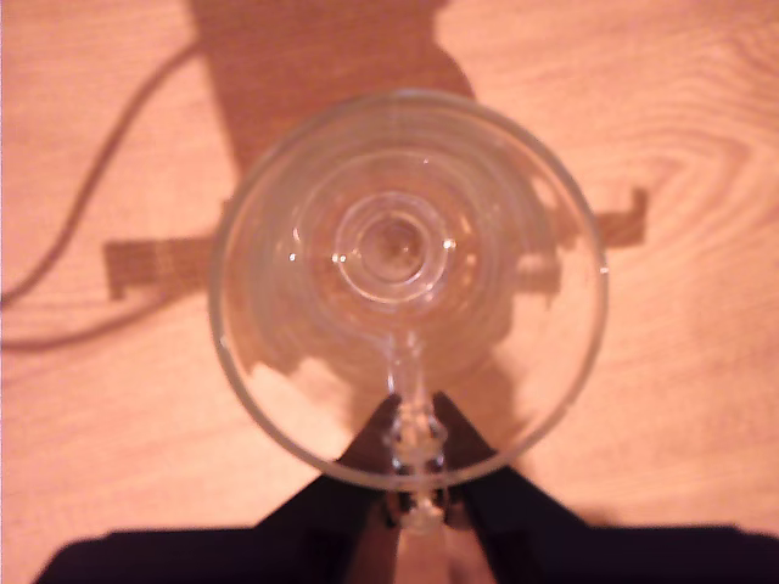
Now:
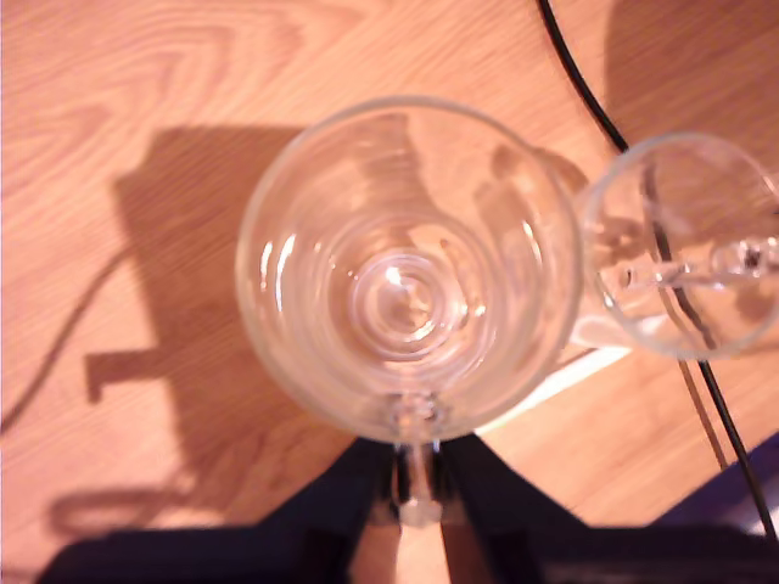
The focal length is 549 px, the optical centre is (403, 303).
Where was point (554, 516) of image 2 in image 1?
on the gripper
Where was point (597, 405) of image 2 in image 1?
out of view
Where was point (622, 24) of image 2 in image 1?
out of view
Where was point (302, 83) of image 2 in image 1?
out of view
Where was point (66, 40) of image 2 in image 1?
[561, 113]
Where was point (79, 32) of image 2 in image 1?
[580, 106]
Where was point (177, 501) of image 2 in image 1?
out of view
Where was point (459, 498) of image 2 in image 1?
on the gripper
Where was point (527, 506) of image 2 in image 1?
on the gripper
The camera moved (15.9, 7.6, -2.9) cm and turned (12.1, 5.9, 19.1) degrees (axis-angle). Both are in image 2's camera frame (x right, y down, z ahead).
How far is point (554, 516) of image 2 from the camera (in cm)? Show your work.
In image 1: it moves with the camera, so can't triangulate
Depth by eye ≈ 8.2 cm
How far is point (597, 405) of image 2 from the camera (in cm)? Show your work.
In image 1: out of view, so can't triangulate
Depth by eye ≈ 25.9 cm
